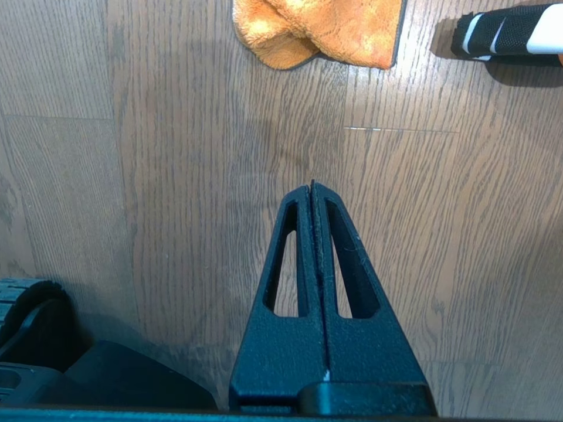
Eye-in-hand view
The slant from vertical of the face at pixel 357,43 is 55°.
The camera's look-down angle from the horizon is 69°.
